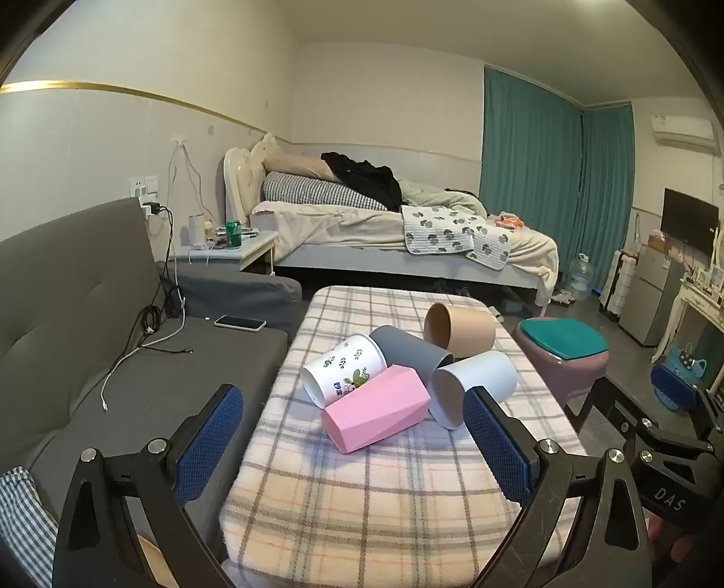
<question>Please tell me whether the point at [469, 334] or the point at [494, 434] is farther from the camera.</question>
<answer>point at [469, 334]</answer>
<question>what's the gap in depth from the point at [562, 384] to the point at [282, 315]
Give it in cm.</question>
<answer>37.6</answer>
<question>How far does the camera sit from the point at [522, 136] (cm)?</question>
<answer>234.6</answer>
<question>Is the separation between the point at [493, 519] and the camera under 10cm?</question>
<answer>no</answer>
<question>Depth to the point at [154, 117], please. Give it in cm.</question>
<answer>69.6</answer>
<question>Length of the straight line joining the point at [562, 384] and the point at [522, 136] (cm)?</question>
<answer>328.0</answer>
